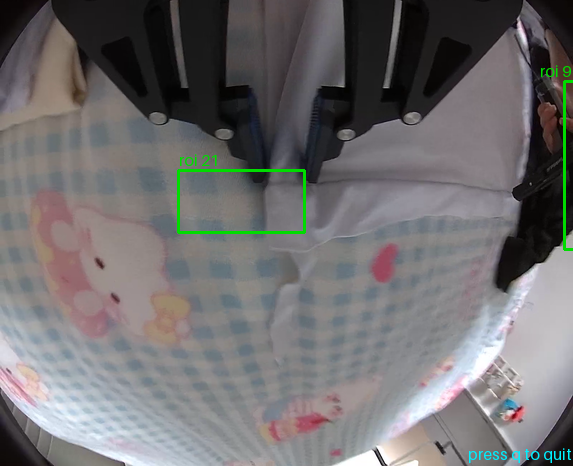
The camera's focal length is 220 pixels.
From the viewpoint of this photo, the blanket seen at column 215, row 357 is 6.1 inches away.
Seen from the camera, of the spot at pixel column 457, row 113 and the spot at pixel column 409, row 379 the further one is the spot at pixel column 409, row 379.
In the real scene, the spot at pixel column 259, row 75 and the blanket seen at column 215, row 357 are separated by 8.0 inches, point to point.
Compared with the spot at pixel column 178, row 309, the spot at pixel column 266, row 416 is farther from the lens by 3.6 inches.
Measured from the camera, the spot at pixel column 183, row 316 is 5.3 inches away.
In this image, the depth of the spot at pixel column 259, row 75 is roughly 3.7 inches.
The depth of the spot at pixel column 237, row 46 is 3.2 inches.
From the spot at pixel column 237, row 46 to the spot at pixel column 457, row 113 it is 6.7 inches.
